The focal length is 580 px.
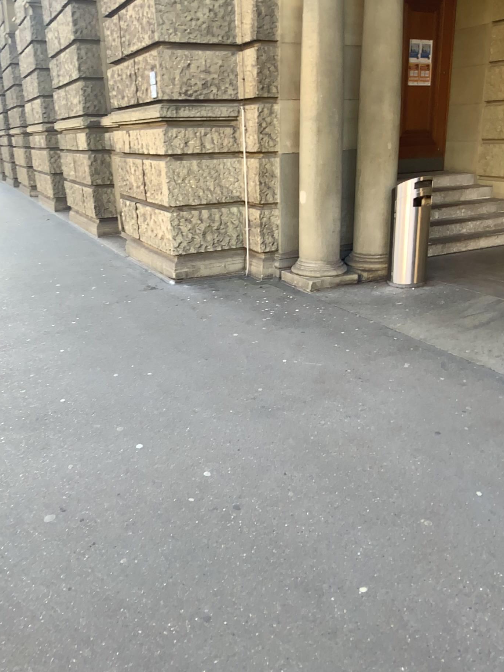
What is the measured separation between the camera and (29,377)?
12.7 feet

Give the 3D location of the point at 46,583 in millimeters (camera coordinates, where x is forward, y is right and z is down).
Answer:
(2078, -731, 881)

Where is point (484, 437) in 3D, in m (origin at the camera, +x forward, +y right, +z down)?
(2.99, 1.19, 0.52)

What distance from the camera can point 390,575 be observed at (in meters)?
2.10

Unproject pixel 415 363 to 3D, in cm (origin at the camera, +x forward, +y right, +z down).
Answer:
(391, 110, 18)

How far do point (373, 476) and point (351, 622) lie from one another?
2.86ft

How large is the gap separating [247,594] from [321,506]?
59 cm

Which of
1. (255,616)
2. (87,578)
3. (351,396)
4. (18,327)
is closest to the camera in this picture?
(255,616)

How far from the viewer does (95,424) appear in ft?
10.6

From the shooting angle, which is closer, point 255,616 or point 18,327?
point 255,616

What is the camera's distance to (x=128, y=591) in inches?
80.4

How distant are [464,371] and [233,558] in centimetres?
221

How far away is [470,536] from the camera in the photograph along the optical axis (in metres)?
2.29

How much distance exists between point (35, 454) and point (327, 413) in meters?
1.57

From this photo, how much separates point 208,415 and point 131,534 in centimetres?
106

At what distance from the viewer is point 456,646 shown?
1.83m

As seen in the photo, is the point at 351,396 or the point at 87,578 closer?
the point at 87,578

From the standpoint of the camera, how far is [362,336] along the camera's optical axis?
14.5 ft

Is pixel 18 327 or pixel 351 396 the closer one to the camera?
pixel 351 396

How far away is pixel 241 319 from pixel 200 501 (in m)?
2.54

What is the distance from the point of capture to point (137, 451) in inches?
116

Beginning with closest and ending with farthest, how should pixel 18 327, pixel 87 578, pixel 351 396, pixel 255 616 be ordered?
pixel 255 616, pixel 87 578, pixel 351 396, pixel 18 327

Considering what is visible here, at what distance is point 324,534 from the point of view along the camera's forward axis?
2.32 m
